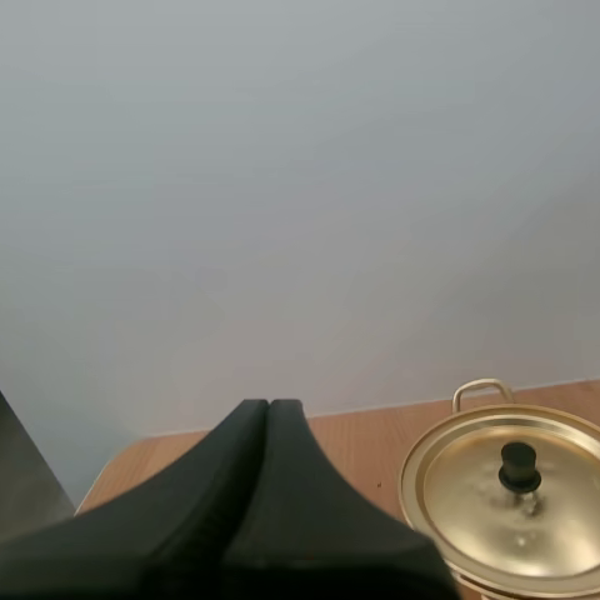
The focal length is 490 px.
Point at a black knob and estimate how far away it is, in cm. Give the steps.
Location: (520, 478)
Opposite edges: (520, 443), (520, 493)
Size in pixels = 493 − 443 = 50 px
True size ≈ 3.3 cm
Depth = focal length × true size / size in pixels = 490 × 3.3 / 50 = 32.3 cm
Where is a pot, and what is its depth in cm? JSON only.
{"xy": [534, 503], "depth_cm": 32.2}
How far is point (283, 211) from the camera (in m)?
0.469
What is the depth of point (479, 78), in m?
0.409
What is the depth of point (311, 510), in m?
0.065
